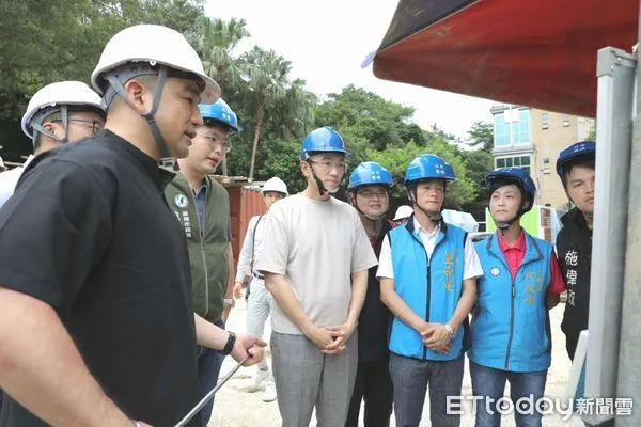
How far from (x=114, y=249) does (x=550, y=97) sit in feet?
10.5

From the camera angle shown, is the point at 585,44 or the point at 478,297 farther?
the point at 478,297

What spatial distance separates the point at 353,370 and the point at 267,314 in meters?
2.13

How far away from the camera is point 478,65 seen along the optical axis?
2846 mm

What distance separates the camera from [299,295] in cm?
288

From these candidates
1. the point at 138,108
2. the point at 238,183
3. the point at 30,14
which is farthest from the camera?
the point at 238,183

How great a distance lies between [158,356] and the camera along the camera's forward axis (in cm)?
131

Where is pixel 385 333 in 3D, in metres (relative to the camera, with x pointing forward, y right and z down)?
(3.36, 0.46, 0.85)

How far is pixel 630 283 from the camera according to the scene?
101cm

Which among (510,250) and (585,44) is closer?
(585,44)

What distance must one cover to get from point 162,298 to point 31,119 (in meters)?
2.03

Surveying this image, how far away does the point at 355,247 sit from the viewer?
123 inches

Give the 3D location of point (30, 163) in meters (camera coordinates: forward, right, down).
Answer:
(1.41, -0.86, -0.15)

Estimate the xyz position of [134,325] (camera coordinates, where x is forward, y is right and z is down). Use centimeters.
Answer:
(123, -48, 29)

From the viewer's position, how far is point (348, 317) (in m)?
2.97

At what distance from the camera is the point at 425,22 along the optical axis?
7.53 feet

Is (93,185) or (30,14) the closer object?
(93,185)

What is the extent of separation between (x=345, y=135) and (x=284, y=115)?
7147 mm

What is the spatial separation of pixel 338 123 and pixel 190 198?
3788 cm

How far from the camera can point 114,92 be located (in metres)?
1.43

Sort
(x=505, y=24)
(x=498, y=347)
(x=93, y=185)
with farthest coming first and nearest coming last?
(x=498, y=347)
(x=505, y=24)
(x=93, y=185)

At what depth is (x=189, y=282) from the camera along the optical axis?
1.53 m

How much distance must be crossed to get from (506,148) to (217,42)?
32.9 meters
